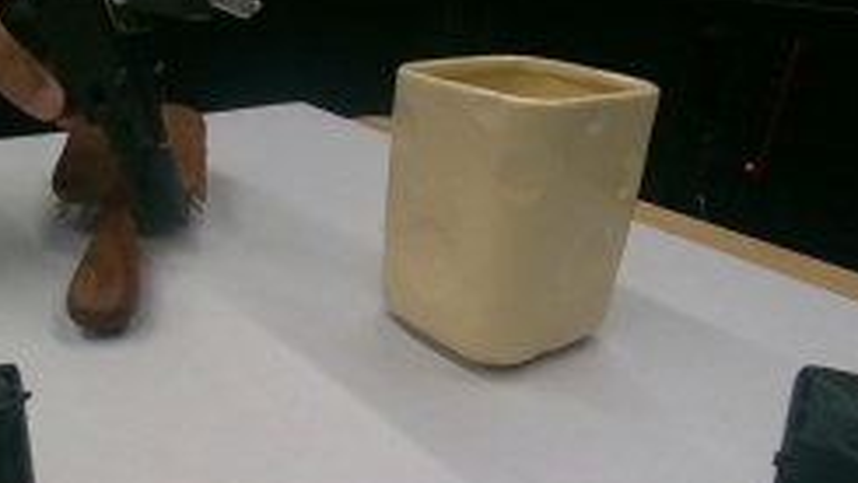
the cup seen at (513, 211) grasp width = 0.098m
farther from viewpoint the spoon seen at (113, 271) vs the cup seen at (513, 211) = The spoon
